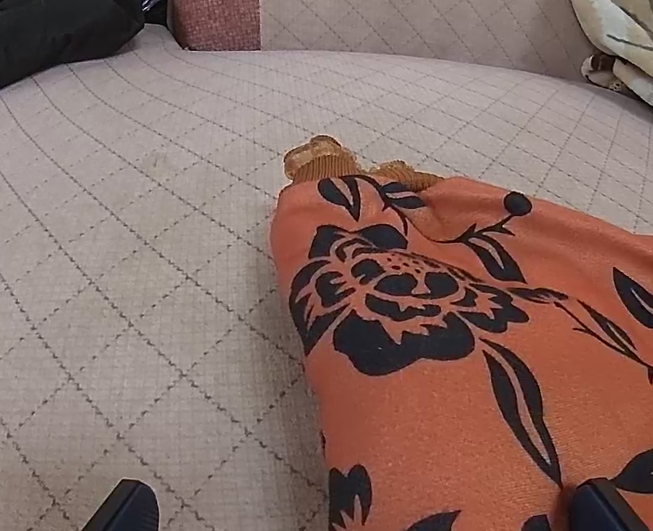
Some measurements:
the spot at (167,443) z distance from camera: 15.1 centimetres
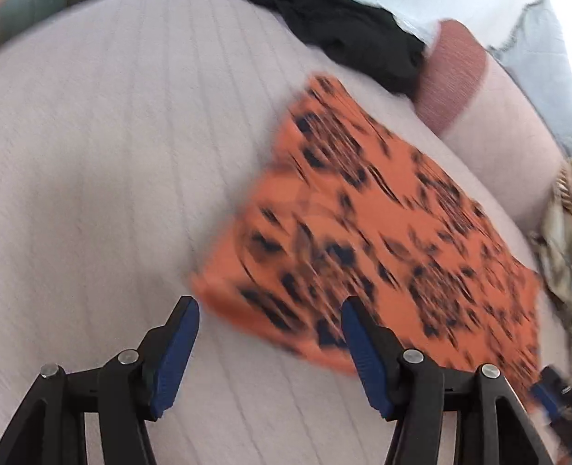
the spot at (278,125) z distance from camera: 26.4 centimetres
